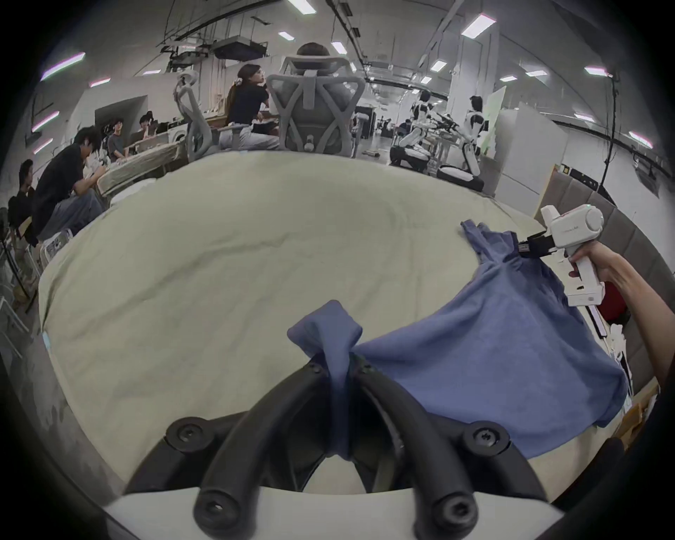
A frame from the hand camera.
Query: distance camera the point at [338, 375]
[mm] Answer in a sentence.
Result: Relative to the camera, the point at [338, 375] sits at a depth of 90 mm.
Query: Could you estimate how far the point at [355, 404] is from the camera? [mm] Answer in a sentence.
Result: The point at [355, 404] has a depth from the camera of 76 mm.
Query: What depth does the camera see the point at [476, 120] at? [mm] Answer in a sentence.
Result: The point at [476, 120] has a depth from the camera of 1696 mm.
